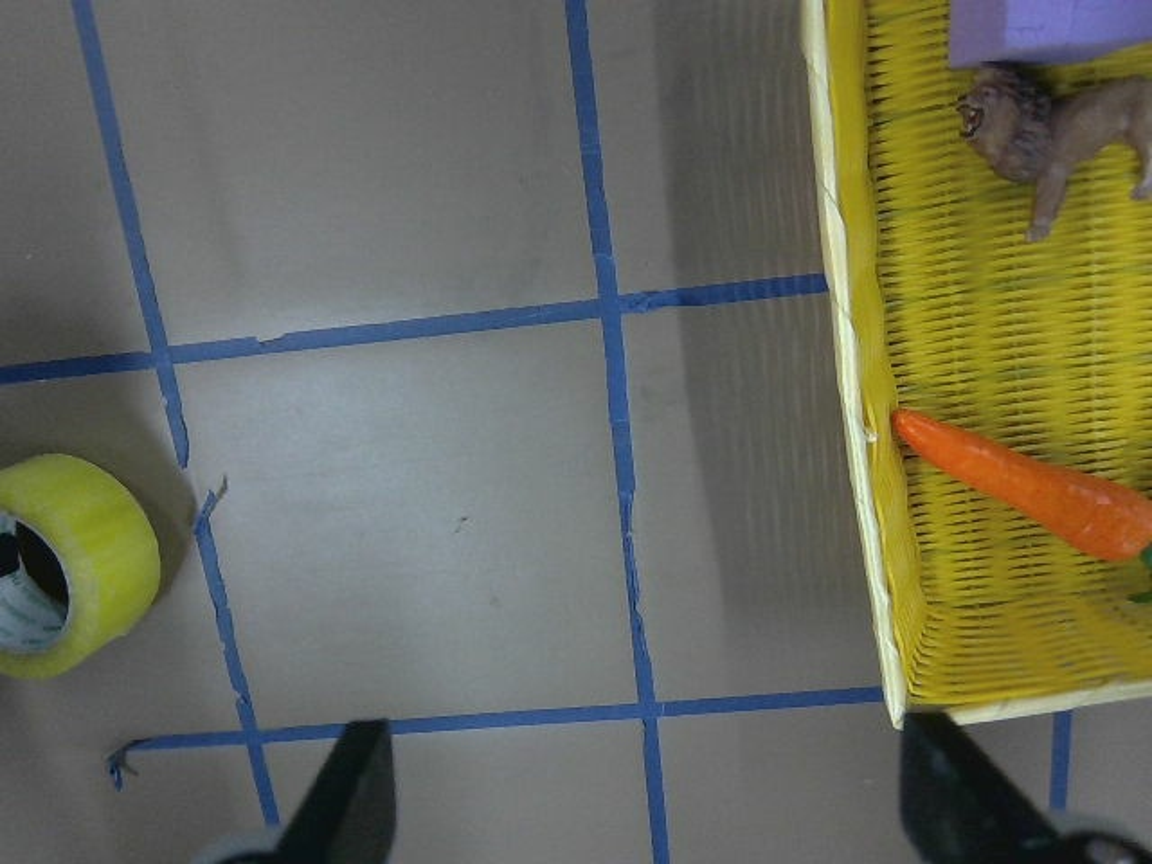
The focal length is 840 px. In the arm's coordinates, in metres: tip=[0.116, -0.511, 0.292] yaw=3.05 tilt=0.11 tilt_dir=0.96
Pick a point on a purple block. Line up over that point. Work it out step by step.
Purple block: pixel (1030, 31)
Going straight down, the gripper lands at: (635, 434)
Gap right in the image ≈ 0.157 m
Gap up in the image ≈ 0.176 m
Image right, in the arm's axes = (cos(yaw), sin(yaw)) = (cos(3.05), sin(3.05)) = (-0.996, 0.091)
Image up, in the arm's axes = (-sin(yaw), cos(yaw)) = (-0.091, -0.996)
Move = gap right × image right + gap up × image up = 0.157 × (-0.996, 0.091) + 0.176 × (-0.091, -0.996) = (-0.172, -0.161) m
Goal = tip + move = (0.116, -0.511) + (-0.172, -0.161) = (-0.056, -0.672) m
Distance to move = √((-0.172)² + (-0.161)²) = 0.236 m
Lined up before the move (within 0.02 m)? 0.236 ≥ 0.02, so no
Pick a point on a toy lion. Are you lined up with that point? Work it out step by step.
Toy lion: pixel (1034, 135)
Going straight down, the gripper lands at: (635, 434)
Gap right in the image ≈ 0.174 m
Gap up in the image ≈ 0.140 m
Image right, in the arm's axes = (cos(yaw), sin(yaw)) = (cos(3.05), sin(3.05)) = (-0.996, 0.091)
Image up, in the arm's axes = (-sin(yaw), cos(yaw)) = (-0.091, -0.996)
Move = gap right × image right + gap up × image up = 0.174 × (-0.996, 0.091) + 0.140 × (-0.091, -0.996) = (-0.186, -0.124) m
Goal = tip + move = (0.116, -0.511) + (-0.186, -0.124) = (-0.070, -0.635) m
Distance to move = √((-0.186)² + (-0.124)²) = 0.224 m
Lined up (within 0.02 m)? 0.224 ≥ 0.02, so no
